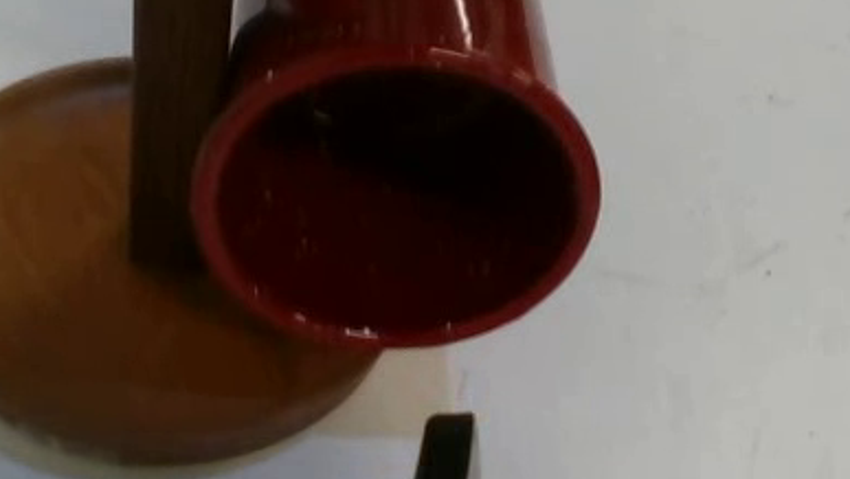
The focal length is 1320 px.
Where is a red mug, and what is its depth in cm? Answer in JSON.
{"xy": [396, 176], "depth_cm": 39.7}
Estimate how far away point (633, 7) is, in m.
0.551
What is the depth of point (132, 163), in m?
0.346
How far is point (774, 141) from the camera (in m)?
0.510
